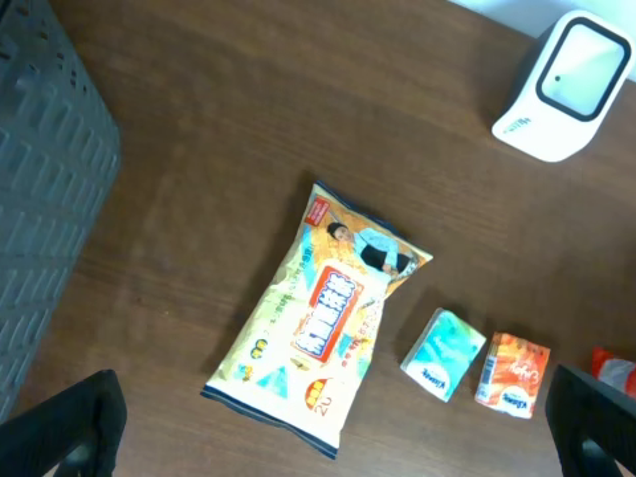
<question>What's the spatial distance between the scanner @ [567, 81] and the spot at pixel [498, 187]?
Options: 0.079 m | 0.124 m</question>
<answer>0.124 m</answer>
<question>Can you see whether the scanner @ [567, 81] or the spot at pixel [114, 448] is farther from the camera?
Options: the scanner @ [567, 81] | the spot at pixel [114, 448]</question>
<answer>the scanner @ [567, 81]</answer>
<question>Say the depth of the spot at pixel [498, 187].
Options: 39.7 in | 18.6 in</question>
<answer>18.6 in</answer>
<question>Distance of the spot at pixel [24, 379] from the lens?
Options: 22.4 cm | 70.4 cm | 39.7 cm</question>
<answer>39.7 cm</answer>
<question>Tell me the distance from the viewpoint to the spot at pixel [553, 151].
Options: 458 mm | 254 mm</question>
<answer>458 mm</answer>
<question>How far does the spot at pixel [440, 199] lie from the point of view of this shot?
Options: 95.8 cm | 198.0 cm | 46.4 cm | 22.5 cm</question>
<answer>46.4 cm</answer>
